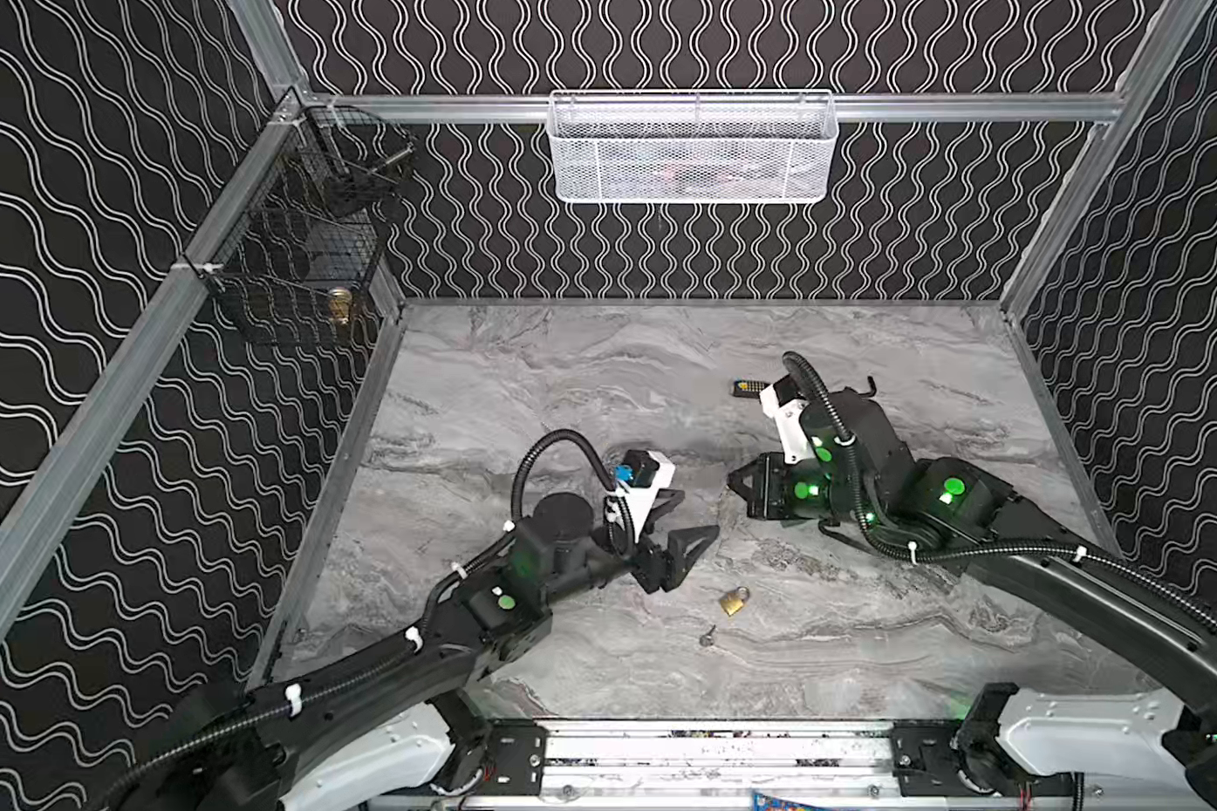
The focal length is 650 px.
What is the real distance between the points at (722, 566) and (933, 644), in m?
0.29
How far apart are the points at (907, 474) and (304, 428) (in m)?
0.86
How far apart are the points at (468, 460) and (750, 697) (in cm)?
53.2
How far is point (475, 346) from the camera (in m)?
1.16
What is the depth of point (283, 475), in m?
0.93
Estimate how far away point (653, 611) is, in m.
0.87
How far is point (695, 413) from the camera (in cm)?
108.2
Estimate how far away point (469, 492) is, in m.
0.98
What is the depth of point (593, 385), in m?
1.10
